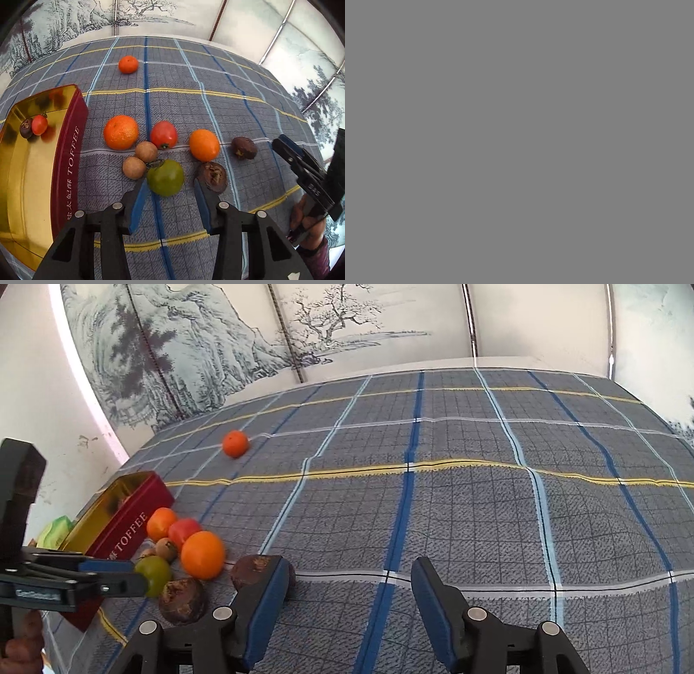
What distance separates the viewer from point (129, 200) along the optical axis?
8.2 centimetres

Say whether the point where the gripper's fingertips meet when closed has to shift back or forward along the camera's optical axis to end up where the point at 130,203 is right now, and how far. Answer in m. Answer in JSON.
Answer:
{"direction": "back", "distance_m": 0.052}

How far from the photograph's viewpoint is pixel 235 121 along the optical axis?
0.215 meters

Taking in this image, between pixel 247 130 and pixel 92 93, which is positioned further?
pixel 247 130

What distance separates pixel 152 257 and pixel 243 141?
182 millimetres

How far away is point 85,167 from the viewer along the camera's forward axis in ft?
0.442

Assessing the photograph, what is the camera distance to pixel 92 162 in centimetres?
13.8

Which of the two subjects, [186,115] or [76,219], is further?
[186,115]

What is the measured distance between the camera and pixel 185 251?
0.110m

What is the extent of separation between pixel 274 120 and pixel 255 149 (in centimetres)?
18.3

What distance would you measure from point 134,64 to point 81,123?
0.150 m

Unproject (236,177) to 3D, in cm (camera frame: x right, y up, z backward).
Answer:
(9.1, -4.3, -16.5)

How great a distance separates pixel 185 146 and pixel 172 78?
149mm

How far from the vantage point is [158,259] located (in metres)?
0.103

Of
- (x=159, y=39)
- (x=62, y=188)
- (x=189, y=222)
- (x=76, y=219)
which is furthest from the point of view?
(x=159, y=39)

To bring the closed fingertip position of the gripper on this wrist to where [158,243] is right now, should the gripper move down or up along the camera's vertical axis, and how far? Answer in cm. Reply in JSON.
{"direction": "down", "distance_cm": 6.8}

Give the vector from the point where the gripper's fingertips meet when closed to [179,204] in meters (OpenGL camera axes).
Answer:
(0.009, -0.030, -0.007)

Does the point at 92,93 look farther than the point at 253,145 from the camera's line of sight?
Yes

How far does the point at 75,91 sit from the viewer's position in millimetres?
124

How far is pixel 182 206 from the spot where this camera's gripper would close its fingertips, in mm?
35

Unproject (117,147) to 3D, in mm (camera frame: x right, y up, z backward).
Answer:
(-60, -1, -138)

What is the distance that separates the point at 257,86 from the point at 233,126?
9.74 inches

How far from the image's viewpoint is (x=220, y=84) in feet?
0.859

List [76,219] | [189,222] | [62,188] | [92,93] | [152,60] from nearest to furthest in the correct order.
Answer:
[76,219]
[62,188]
[189,222]
[92,93]
[152,60]

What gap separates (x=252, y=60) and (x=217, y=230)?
0.729 m

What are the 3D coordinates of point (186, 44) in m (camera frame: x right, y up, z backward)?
(0.054, 0.360, -0.363)

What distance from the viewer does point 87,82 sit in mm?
199
